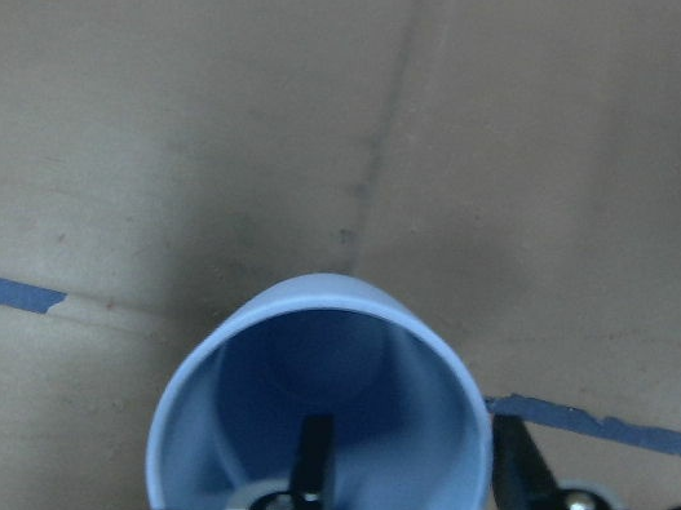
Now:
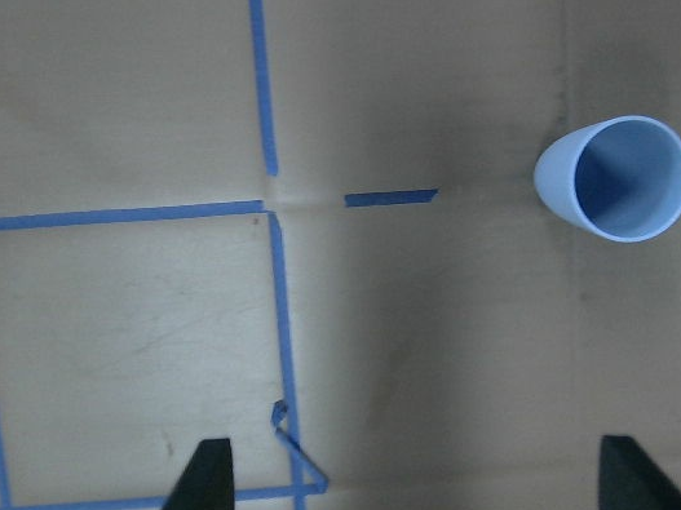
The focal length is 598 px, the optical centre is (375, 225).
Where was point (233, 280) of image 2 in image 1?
out of view
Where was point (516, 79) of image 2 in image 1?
[276, 134]
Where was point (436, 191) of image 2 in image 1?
[61, 297]
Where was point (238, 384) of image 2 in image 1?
out of view
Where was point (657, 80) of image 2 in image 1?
[543, 218]
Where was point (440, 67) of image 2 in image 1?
[132, 65]
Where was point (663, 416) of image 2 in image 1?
out of view
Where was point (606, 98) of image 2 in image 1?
[439, 223]
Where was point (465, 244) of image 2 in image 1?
[93, 418]
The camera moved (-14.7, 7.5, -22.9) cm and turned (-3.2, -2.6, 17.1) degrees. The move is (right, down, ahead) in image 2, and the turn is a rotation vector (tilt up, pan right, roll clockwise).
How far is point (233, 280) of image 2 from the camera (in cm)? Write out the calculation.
Match in image 1: out of view, so can't triangulate
Depth ≈ 47.1 cm
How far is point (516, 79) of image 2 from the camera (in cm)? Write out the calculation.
Match in image 1: (276, 134)
Lens distortion: small
Corrected for the turn = (276, 134) rotated by (3.2, 2.6, -17.1) degrees = (275, 130)
Parallax in x = 275 − 516 = -241 px
Pixels from centre = 275 − 375 = -100 px
Depth = (focal length × move right − pixels from centre × move ahead) / parallax = (598 × (-14.7) − (-100) × (-22.9)) / (-241) = (-8790.6 − 2290) / (-241) = -11080.6 / (-241) = 46.0 cm
